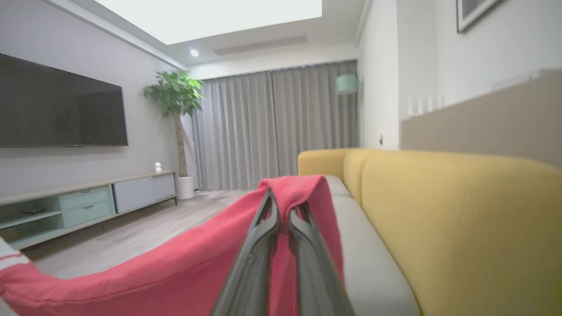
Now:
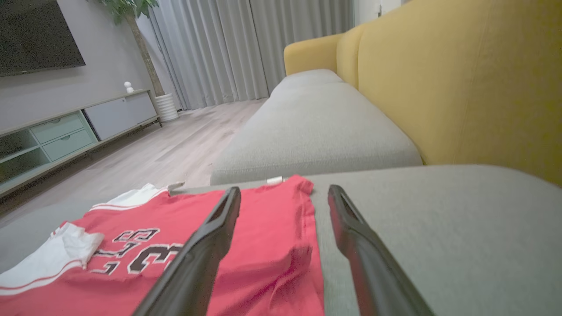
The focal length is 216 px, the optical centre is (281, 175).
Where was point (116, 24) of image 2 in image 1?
[163, 117]
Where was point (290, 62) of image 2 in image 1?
[303, 166]
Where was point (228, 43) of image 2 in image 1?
[252, 141]
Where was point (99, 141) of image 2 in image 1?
[116, 213]
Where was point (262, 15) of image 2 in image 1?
[284, 125]
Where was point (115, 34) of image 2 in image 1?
[160, 124]
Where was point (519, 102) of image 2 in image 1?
[494, 276]
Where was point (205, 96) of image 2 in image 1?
[222, 181]
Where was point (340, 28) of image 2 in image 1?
[347, 141]
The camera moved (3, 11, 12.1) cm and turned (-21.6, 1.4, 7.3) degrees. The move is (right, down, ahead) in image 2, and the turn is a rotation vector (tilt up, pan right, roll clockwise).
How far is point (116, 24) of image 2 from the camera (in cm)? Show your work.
Same point in image 1: (163, 117)
Lens distortion: too large to triangulate
Depth ≈ 260.4 cm
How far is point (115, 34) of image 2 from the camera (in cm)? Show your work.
Same point in image 1: (160, 124)
Lens distortion: too large to triangulate
Depth ≈ 258.4 cm
